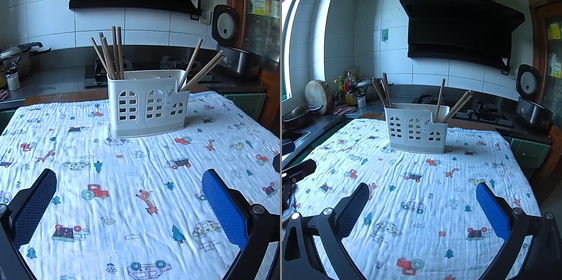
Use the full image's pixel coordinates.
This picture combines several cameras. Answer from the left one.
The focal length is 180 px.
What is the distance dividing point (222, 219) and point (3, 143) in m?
0.501

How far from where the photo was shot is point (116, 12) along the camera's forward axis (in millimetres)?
956

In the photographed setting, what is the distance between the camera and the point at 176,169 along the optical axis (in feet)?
1.149

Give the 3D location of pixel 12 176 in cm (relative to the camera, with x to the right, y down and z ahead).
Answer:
(-25.4, 8.2, 29.6)

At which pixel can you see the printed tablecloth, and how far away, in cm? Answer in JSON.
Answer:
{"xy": [127, 194], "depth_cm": 30.1}

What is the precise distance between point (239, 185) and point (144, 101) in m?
0.268

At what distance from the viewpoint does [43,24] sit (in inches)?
34.09

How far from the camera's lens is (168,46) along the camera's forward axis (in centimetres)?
116.8

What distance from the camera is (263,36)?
3.063 ft

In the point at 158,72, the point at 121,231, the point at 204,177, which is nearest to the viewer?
the point at 204,177

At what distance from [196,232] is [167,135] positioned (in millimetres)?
260

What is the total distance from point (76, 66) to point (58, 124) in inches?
28.86

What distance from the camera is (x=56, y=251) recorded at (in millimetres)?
201

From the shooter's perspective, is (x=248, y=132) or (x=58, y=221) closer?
(x=58, y=221)

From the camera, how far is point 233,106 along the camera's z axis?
0.621 m

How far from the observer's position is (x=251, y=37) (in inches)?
40.83

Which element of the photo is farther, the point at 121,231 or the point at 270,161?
the point at 270,161

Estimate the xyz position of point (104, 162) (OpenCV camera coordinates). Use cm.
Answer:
(-7.1, 4.6, 35.7)
